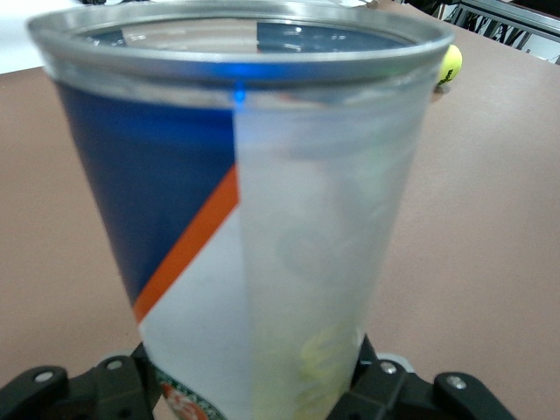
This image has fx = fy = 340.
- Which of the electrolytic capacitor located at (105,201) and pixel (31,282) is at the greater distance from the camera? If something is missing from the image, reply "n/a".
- n/a
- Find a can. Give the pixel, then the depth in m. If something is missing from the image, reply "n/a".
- (245,219), 0.080 m
